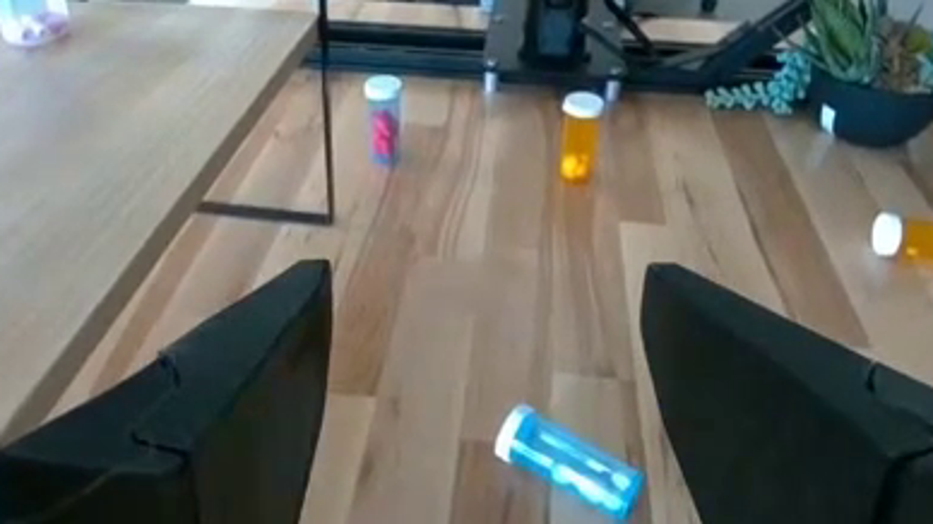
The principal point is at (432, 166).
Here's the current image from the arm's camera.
- the fingertips are the origin. camera axes are x right, y down, z forward. where is the light blue bottle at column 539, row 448, in cm?
= (3.9, 10.9, 24.1)
